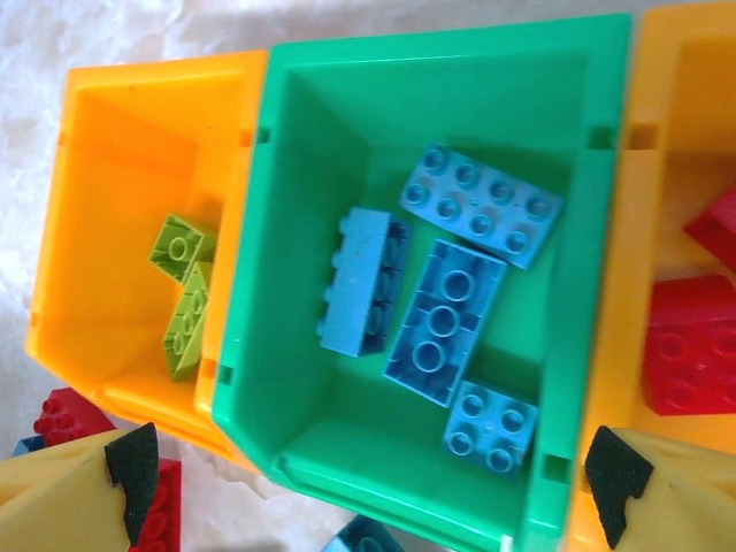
left-right and up-down from the gripper axis to the green bin near x=460, y=81: Right 3.1 cm, then up 6.7 cm
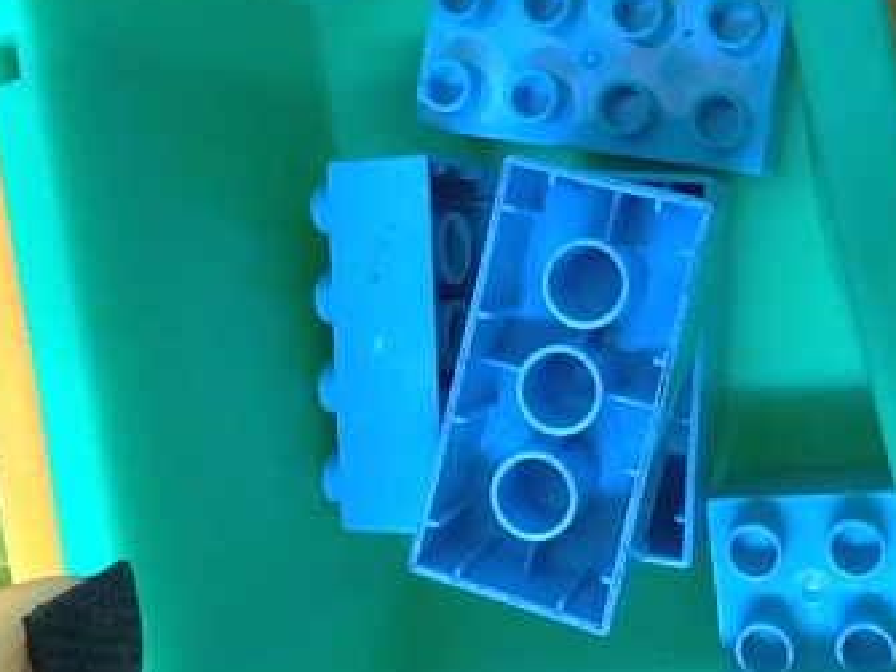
left-right and up-down from the gripper axis to the green container near x=883, y=113: Right 3.1 cm, then up 3.5 cm
